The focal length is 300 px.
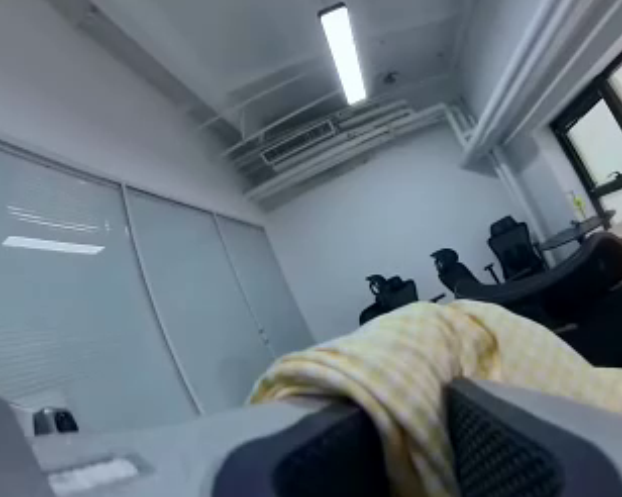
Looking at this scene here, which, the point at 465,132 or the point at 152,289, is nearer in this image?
the point at 152,289

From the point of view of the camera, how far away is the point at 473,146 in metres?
3.318

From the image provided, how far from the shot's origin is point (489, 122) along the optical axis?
2.695 m

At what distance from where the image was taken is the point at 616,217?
2196 millimetres

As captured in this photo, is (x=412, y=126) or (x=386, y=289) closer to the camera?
(x=386, y=289)

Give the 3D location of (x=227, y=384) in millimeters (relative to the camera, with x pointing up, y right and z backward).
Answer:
(-1054, -692, -2403)

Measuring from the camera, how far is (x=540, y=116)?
2.490 meters

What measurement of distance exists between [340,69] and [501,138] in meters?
2.481

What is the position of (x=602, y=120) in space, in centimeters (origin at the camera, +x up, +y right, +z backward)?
(126.0, 270.4, -188.0)

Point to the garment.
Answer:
(415, 425)

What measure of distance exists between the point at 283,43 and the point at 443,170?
2.716 m

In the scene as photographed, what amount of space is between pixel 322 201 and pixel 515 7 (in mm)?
3446

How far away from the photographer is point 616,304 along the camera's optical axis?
39.6 cm

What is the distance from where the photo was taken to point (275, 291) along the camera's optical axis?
401.0 cm

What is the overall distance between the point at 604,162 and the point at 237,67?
4.080 meters

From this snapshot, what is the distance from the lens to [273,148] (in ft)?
13.872

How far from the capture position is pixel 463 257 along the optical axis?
3.852 meters
